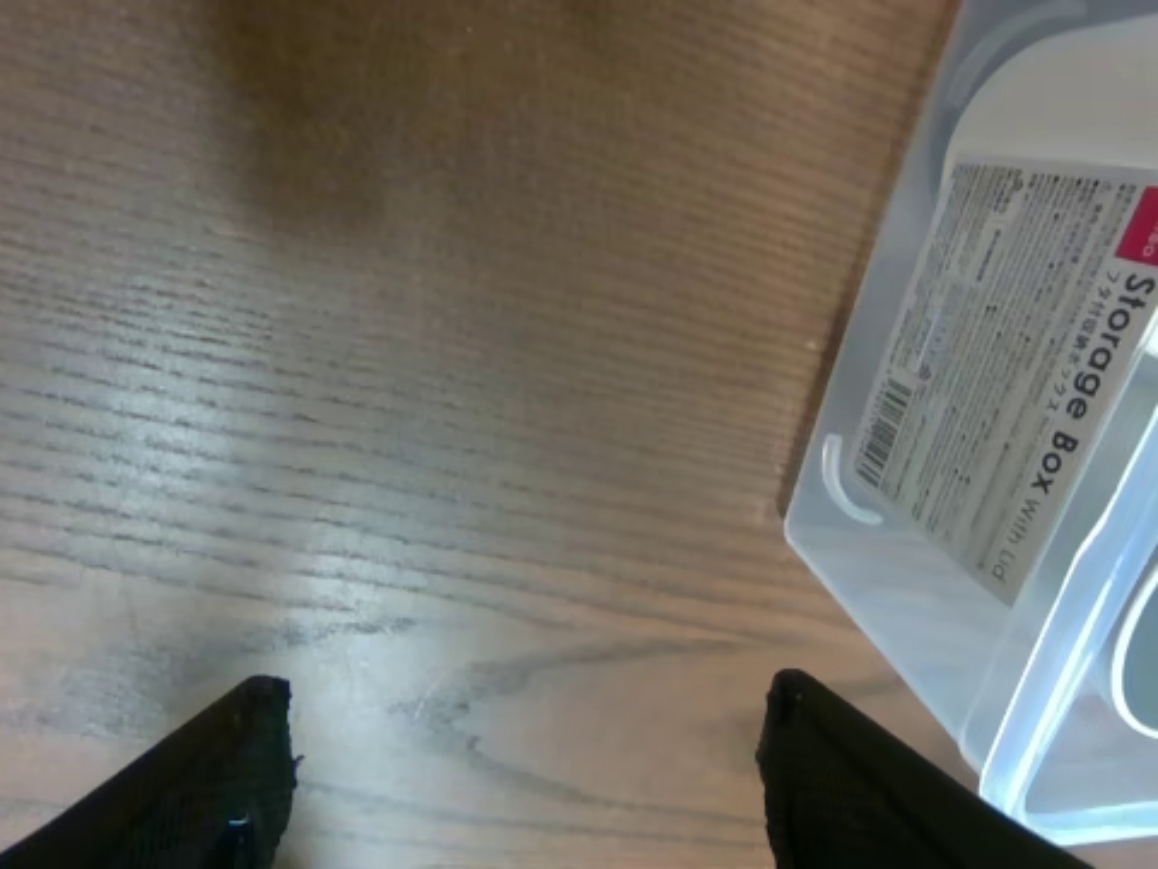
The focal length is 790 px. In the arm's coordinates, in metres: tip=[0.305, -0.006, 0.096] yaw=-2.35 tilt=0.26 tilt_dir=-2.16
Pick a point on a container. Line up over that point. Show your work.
Container: at (1060, 334)
Spot straight below the gripper: (402, 405)
Error right in the image ≈ 0.118 m
Error up in the image ≈ 0.030 m
Image right, in the arm's axes = (cos(yaw), sin(yaw)) = (cos(-2.35), sin(-2.35)) = (-0.703, -0.711)
Image up, in the arm's axes = (-sin(yaw), cos(yaw)) = (0.711, -0.703)
Move = error right × image right + error up × image up = 0.118 × (-0.703, -0.711) + 0.030 × (0.711, -0.703) = (-0.062, -0.105) m
New position = tip + move = (0.305, -0.006) + (-0.062, -0.105) = (0.243, -0.111) m
Length of the move = √((-0.062)² + (-0.105)²) = 0.122 m
Lined up before moving (within 0.02 m)? 0.122 ≥ 0.02, so no
